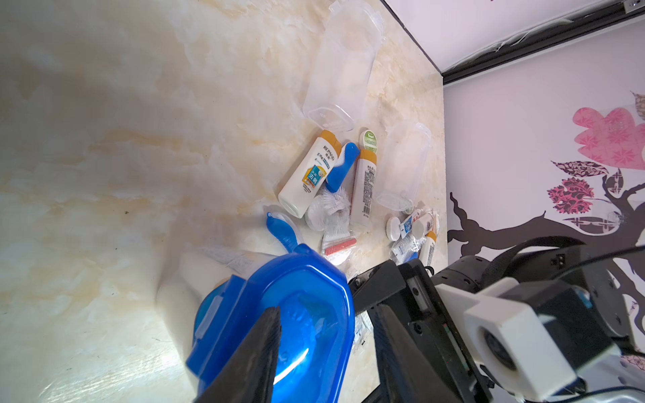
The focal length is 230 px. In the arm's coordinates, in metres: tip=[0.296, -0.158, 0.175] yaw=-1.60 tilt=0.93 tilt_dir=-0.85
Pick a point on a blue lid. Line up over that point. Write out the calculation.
Blue lid: pixel (299, 283)
Where the gripper would land: (294, 307)
Offset right in the picture ~ 0.002 m
Offset up in the picture ~ 0.010 m
Picture right, in the arm's axes = (cos(yaw), sin(yaw)) = (cos(-1.60), sin(-1.60)) = (-0.029, -1.000)
Picture up, in the arm's axes = (-sin(yaw), cos(yaw)) = (1.000, -0.029)
Move = offset right * picture right + offset up * picture up = 0.002 * (-0.029, -1.000) + 0.010 * (1.000, -0.029) = (0.010, -0.002) m
Goal = tip + move = (0.296, -0.158) + (0.010, -0.002) = (0.306, -0.160) m
Length of the move = sqrt(0.010**2 + (-0.002)**2) = 0.010 m
Lined up before moving (within 0.02 m)? 0.010 < 0.02, so yes
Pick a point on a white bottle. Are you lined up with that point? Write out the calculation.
White bottle: pixel (296, 195)
Where the gripper would land: (294, 307)
Offset right in the picture ~ 0.091 m
Offset up in the picture ~ 0.068 m
Picture right, in the arm's axes = (cos(yaw), sin(yaw)) = (cos(-1.60), sin(-1.60)) = (-0.029, -1.000)
Picture up, in the arm's axes = (-sin(yaw), cos(yaw)) = (1.000, -0.029)
Move = offset right * picture right + offset up * picture up = 0.091 * (-0.029, -1.000) + 0.068 * (1.000, -0.029) = (0.065, -0.093) m
Goal = tip + move = (0.296, -0.158) + (0.065, -0.093) = (0.361, -0.251) m
Length of the move = sqrt(0.065**2 + (-0.093)**2) = 0.113 m
Lined up (within 0.02 m)? 0.113 >= 0.02, so no
